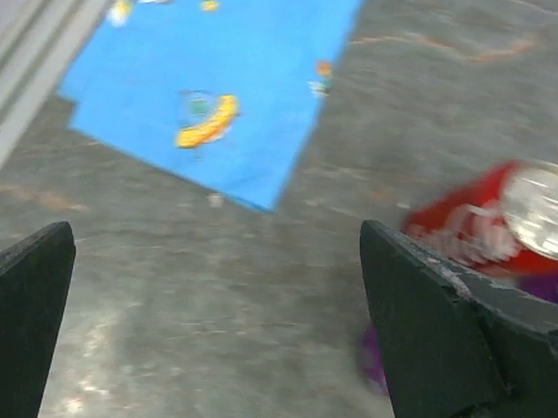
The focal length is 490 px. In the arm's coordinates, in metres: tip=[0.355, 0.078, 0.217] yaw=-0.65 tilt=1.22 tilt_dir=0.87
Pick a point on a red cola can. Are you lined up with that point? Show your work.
Red cola can: at (527, 220)
Spot straight below the gripper: (180, 293)
Gap right in the image ≈ 0.178 m
Gap up in the image ≈ 0.026 m
Image right, in the arm's axes = (cos(yaw), sin(yaw)) = (cos(-0.65), sin(-0.65)) = (0.796, -0.605)
Image up, in the arm's axes = (-sin(yaw), cos(yaw)) = (0.605, 0.796)
Move = gap right · image right + gap up · image up = 0.178 · (0.796, -0.605) + 0.026 · (0.605, 0.796) = (0.157, -0.087) m
Goal = tip + move = (0.355, 0.078) + (0.157, -0.087) = (0.512, -0.009) m
Length of the move = √(0.157² + (-0.087)²) = 0.179 m
Lined up (within 0.02 m)? 0.179 ≥ 0.02, so no
